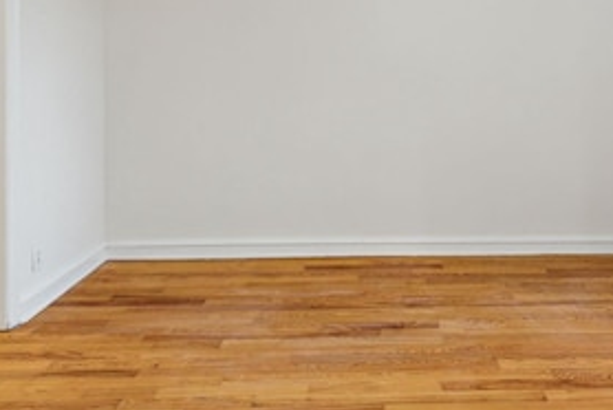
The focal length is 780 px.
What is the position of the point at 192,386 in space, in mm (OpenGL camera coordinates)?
(-429, -700, -3208)

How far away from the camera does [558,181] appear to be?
15.8 feet

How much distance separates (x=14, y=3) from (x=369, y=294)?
229 cm

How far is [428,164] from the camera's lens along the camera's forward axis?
4.91 m

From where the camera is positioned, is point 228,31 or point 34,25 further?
point 228,31

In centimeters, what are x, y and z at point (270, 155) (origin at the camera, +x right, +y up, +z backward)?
(-22, 32, -500)

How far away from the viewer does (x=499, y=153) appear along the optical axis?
15.9 ft

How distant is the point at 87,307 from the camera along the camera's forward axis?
4254mm

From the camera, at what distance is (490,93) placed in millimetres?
4794

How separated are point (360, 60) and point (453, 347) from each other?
2094 millimetres

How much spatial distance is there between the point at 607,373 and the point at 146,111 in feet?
10.5

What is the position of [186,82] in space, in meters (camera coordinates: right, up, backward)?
(-0.74, 0.78, -4.98)

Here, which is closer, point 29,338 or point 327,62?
point 29,338

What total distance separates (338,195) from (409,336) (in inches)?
60.8

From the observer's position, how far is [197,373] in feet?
10.9

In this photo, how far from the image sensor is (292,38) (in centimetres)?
488

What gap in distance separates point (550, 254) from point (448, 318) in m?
1.36

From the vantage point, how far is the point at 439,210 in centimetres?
494

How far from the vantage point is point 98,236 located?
505cm

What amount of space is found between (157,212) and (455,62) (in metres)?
2.11
